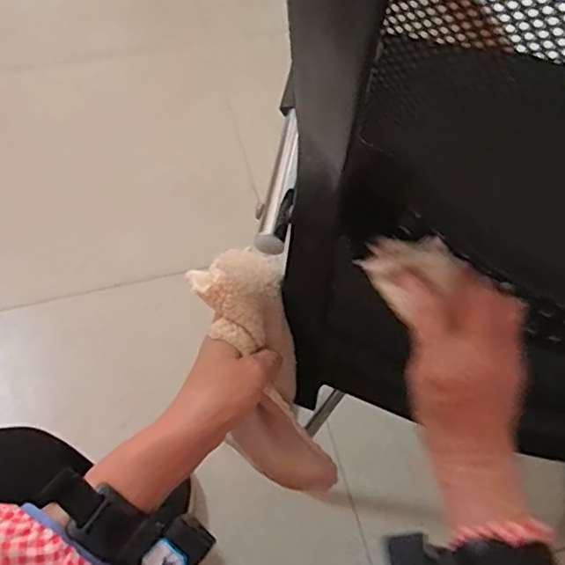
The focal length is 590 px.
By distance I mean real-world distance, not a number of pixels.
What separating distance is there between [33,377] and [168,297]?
0.27 meters

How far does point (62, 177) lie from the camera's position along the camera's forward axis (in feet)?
3.81

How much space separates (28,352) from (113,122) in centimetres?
50.0

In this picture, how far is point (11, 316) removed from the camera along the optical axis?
41.22 inches

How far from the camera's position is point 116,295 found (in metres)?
1.09

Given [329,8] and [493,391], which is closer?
[329,8]

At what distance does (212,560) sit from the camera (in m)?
0.82

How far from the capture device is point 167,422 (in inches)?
15.68

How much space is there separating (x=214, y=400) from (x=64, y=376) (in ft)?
2.33

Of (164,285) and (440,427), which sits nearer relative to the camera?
(440,427)

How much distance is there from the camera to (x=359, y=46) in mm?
190

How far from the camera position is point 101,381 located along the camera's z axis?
1028 mm

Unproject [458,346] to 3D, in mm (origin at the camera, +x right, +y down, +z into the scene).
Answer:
(112, 41, 374)

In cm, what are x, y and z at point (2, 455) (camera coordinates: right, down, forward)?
(-21.4, 13.2, 45.0)

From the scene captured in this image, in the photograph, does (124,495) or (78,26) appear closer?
(124,495)

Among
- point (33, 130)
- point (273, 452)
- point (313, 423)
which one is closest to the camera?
point (273, 452)

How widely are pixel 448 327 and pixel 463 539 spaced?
132 millimetres

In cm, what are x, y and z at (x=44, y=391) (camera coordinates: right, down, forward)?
(-40.8, 18.6, 100.7)

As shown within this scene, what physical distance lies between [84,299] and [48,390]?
0.17 m

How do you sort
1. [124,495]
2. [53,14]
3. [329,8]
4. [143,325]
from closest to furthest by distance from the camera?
1. [329,8]
2. [124,495]
3. [143,325]
4. [53,14]

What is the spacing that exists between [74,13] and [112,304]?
118.5 centimetres

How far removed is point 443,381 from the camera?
14.95 inches

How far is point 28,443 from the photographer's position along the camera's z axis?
0.46m
